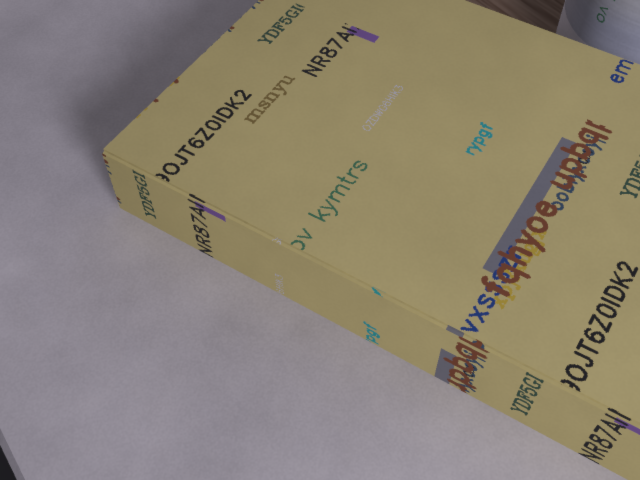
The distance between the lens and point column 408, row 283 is 8 inches.
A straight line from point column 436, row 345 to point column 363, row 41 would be 4 inches long.
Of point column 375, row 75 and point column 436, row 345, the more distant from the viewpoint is point column 375, row 75.
